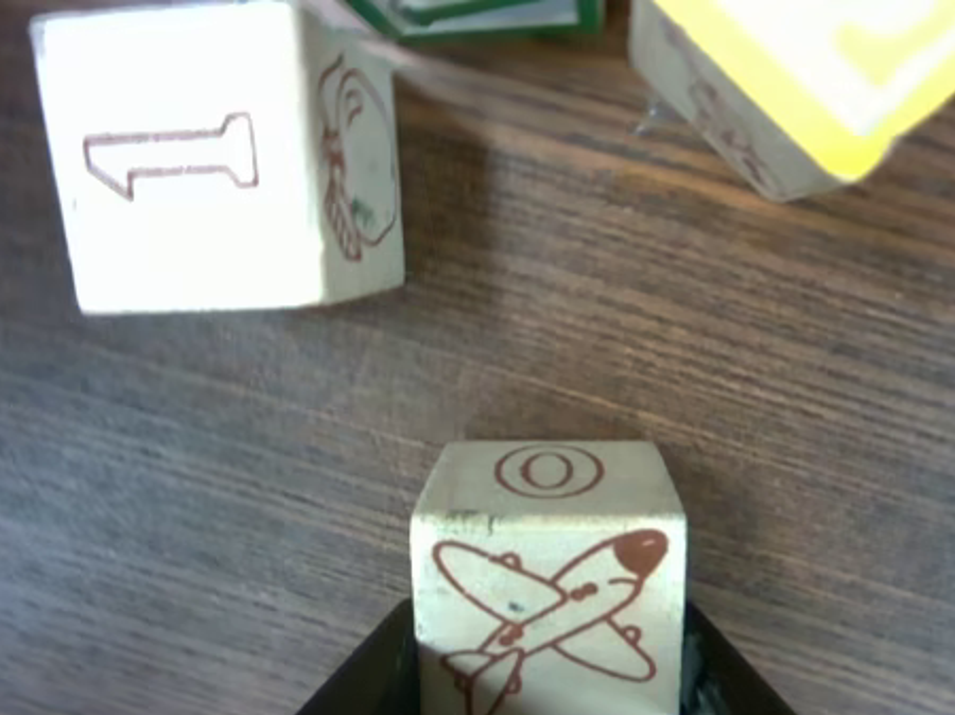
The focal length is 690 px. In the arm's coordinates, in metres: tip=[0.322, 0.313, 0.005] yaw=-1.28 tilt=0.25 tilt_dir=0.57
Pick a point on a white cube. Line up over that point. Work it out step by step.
White cube: at (198, 179)
Going straight down, the gripper lands at: (547, 632)
Error right in the picture ≈ -0.034 m
Error up in the picture ≈ 0.059 m
Picture right, in the arm's axes = (cos(yaw), sin(yaw)) = (cos(-1.28), sin(-1.28)) = (0.287, -0.958)
Picture up, in the arm's axes = (-sin(yaw), cos(yaw)) = (0.958, 0.287)
Move = error right × picture right + error up × picture up = -0.034 × (0.287, -0.958) + 0.059 × (0.958, 0.287) = (0.047, 0.050) m
New position = tip + move = (0.322, 0.313) + (0.047, 0.050) = (0.369, 0.363) m
Length of the move = √(0.047² + 0.050²) = 0.069 m
Lined up to begin with (within 0.02 m)? 0.069 ≥ 0.02, so no
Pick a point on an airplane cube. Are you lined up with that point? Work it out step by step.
Airplane cube: at (546, 584)
Going straight down, the gripper lands at: (547, 632)
Error right in the picture ≈ 0.001 m
Error up in the picture ≈ 0.014 m
Picture right, in the arm's axes = (cos(yaw), sin(yaw)) = (cos(-1.28), sin(-1.28)) = (0.287, -0.958)
Picture up, in the arm's axes = (-sin(yaw), cos(yaw)) = (0.958, 0.287)
Move = error right × picture right + error up × picture up = 0.001 × (0.287, -0.958) + 0.014 × (0.958, 0.287) = (0.014, 0.003) m
New position = tip + move = (0.322, 0.313) + (0.014, 0.003) = (0.336, 0.316) m
Length of the move = √(0.014² + 0.003²) = 0.014 m
Lined up (within 0.02 m)? 0.014 < 0.02, so yes
